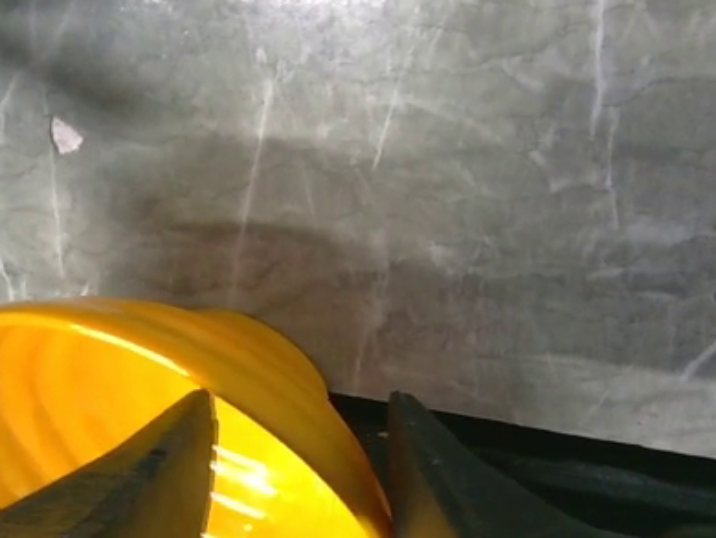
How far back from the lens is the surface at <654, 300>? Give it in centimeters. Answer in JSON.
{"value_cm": 14.2}

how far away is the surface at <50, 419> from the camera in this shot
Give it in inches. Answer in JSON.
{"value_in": 7.3}

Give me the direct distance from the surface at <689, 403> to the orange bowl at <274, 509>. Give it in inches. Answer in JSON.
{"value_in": 4.2}

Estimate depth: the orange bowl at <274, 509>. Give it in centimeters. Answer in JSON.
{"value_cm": 19.4}

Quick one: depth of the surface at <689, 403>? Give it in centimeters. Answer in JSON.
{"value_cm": 15.4}

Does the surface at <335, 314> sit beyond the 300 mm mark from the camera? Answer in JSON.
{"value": false}

